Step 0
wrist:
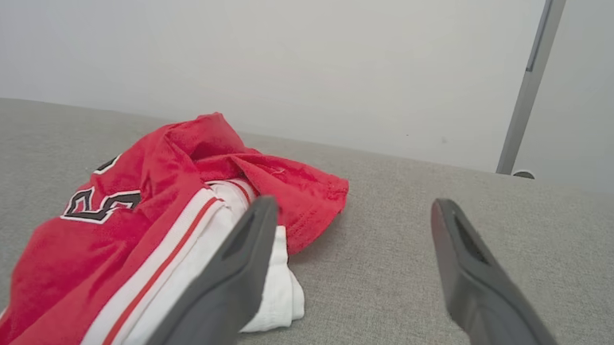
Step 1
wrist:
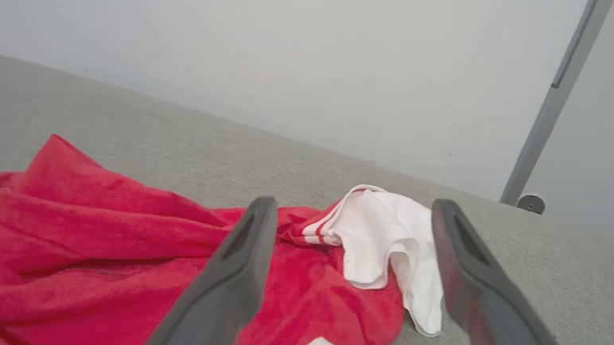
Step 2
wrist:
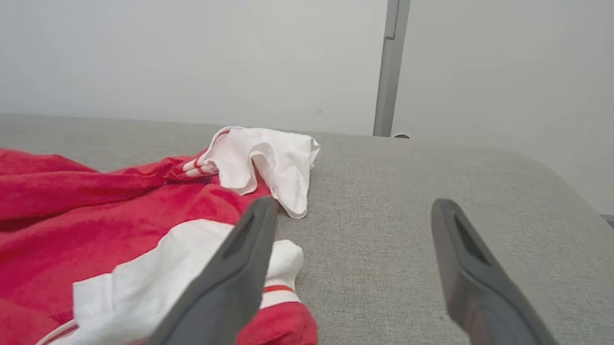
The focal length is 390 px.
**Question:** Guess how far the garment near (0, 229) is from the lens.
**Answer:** Somewhere near 0.291 meters.

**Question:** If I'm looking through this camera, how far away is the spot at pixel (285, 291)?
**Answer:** That's 0.230 meters.

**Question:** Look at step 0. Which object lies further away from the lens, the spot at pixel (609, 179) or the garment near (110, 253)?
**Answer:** Probably the spot at pixel (609, 179).

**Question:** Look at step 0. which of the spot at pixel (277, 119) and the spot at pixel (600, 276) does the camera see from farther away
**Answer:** The spot at pixel (277, 119), I'd say.

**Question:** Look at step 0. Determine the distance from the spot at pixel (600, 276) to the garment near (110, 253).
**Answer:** Roughly 0.360 meters in a straight line.

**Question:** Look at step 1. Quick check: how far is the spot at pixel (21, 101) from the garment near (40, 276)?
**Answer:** approx 0.294 meters

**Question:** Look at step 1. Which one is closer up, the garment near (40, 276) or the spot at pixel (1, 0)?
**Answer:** The garment near (40, 276) is closer.

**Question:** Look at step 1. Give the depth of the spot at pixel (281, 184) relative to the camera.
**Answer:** 0.365 meters.

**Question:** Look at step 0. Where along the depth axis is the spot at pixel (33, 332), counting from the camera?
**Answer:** Roughly 0.213 meters from the viewpoint.

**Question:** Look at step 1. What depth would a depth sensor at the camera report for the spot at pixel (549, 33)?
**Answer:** Around 0.456 meters.

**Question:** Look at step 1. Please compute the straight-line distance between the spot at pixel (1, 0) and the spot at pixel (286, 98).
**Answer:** Roughly 0.620 meters.

